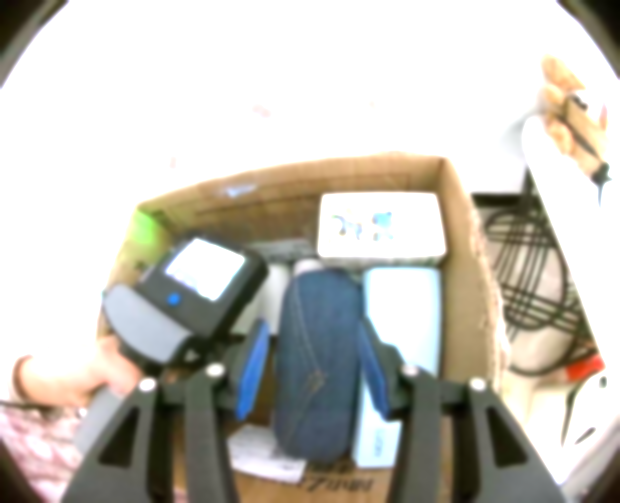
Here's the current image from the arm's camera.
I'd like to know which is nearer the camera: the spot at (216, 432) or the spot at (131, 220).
The spot at (216, 432)

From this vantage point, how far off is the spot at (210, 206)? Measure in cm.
Roughly 20.1cm

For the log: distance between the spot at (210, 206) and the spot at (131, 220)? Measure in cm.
Roughly 9.3cm

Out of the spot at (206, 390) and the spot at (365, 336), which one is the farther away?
The spot at (365, 336)

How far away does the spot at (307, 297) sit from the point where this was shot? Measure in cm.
Roughly 17.2cm

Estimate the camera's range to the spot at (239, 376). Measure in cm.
Roughly 7.3cm

